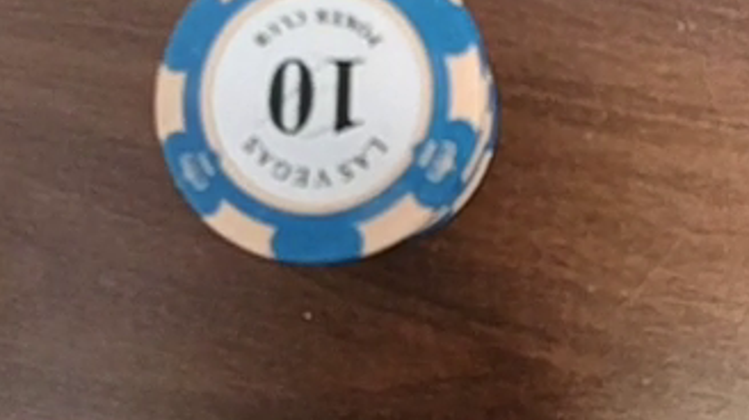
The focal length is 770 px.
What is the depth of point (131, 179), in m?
0.12
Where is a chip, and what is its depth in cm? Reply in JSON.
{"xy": [325, 90], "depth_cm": 8.9}
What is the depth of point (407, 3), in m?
0.09
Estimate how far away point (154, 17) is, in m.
0.12
